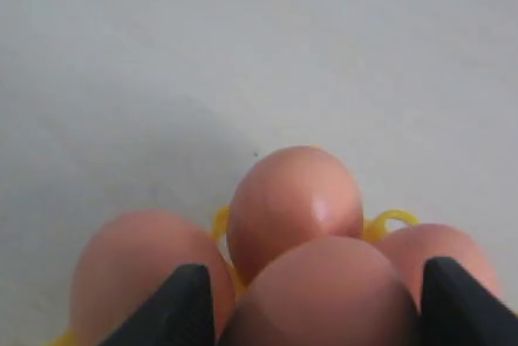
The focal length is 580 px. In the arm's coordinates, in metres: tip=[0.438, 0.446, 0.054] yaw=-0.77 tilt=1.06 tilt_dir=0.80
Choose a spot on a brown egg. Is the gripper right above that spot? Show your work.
Brown egg: at (321, 336)
Going straight down, the gripper lands at: (314, 306)
Error right in the picture ≈ 0.001 m
Error up in the picture ≈ -0.012 m
Picture right, in the arm's axes = (cos(yaw), sin(yaw)) = (cos(-0.77), sin(-0.77)) = (0.718, -0.696)
Picture up, in the arm's axes = (-sin(yaw), cos(yaw)) = (0.696, 0.718)
Move = error right × picture right + error up × picture up = 0.001 × (0.718, -0.696) + (-0.012) × (0.696, 0.718) = (-0.008, -0.009) m
New position = tip + move = (0.438, 0.446) + (-0.008, -0.009) = (0.430, 0.437) m
Length of the move = √((-0.008)² + (-0.009)²) = 0.012 m
Lined up (within 0.02 m)? 0.012 < 0.02, so yes
